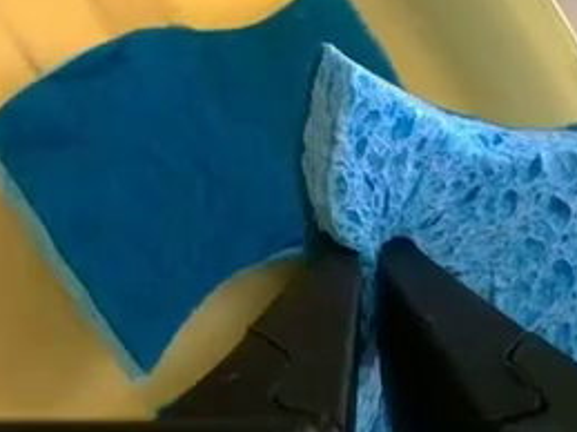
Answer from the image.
Which is the far one, the point at (562, 87) or the point at (25, 384)?

The point at (562, 87)

How far into the scene is the point at (145, 261), counting from the camera? Round it.

0.15 m

If I'm looking through this camera, how far away is the point at (197, 54)? Round it.

0.17 m

